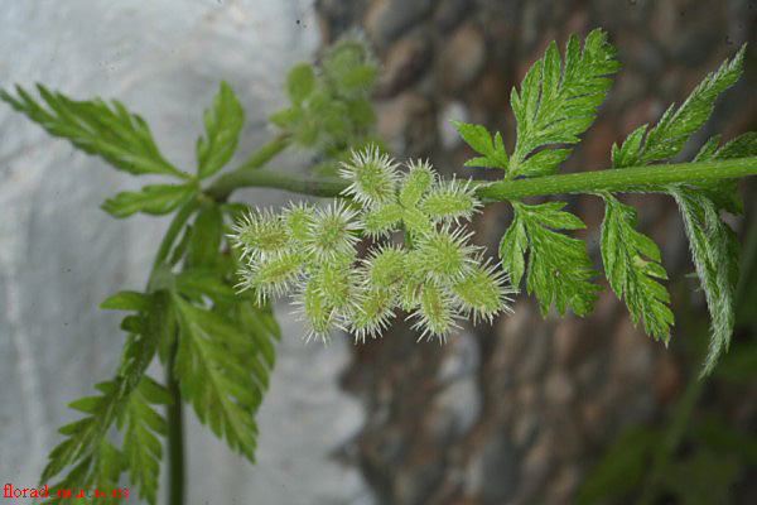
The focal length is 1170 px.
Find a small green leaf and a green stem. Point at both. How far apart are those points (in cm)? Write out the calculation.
Small green leaf: at (710, 265), depth ≈ 7.8 cm
Green stem: at (275, 182), depth ≈ 10.0 cm
Gap in the image plane ≈ 3.2 cm
Depth gap = 10.0 - 7.8 = 2.2 cm
Distance = √(gap in the image plane² + depth gap²) = √(3.2² + 2.2²) = 3.9 cm
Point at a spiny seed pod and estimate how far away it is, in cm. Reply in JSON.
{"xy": [385, 268], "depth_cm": 7.7}
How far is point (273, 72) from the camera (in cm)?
13.3
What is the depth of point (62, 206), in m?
0.122
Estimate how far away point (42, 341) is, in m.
0.121
